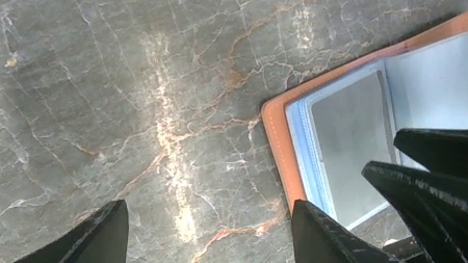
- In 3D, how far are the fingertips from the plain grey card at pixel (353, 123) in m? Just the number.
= 0.143
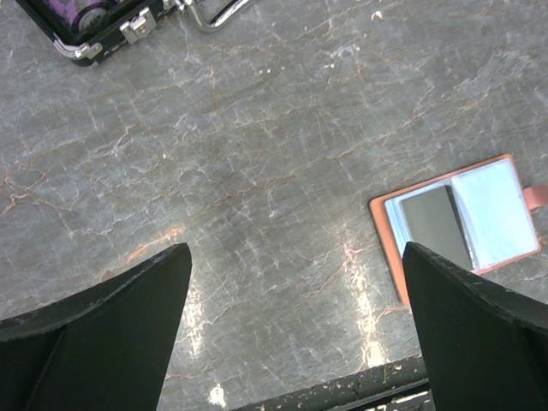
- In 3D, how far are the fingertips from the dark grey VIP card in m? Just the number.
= 0.235
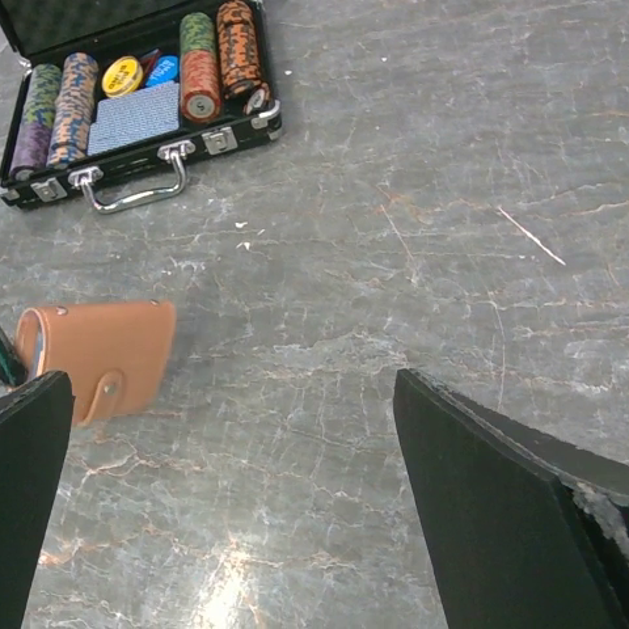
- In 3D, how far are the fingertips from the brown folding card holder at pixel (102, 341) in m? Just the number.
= 0.206
